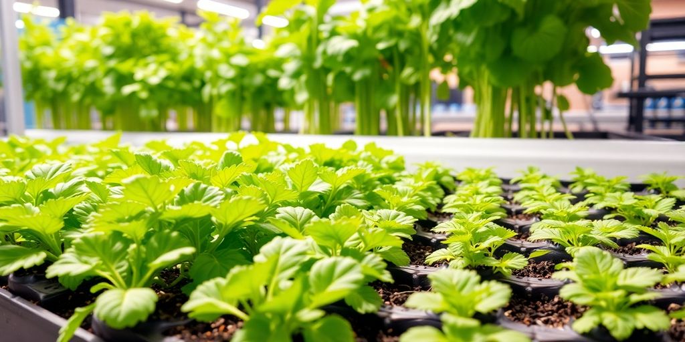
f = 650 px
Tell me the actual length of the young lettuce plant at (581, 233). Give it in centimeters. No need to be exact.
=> I'd put the young lettuce plant at (581, 233) at 10 cm.
